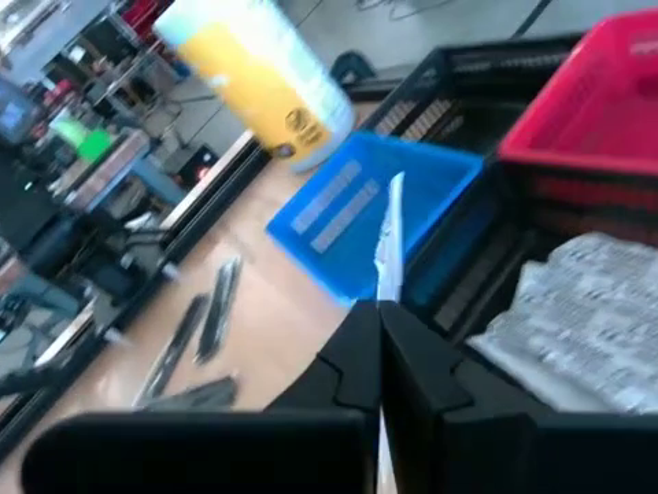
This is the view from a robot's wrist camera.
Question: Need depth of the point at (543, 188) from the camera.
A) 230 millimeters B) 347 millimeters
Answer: A

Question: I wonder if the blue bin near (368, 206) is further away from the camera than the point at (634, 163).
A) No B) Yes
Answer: B

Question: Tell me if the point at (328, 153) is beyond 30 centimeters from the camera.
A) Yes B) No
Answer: A

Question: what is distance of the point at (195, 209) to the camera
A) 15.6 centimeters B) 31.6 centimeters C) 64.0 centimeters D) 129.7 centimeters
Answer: C

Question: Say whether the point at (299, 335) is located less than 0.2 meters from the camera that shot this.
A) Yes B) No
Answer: B

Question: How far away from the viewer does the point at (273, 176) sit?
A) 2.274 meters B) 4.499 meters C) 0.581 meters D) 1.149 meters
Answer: C

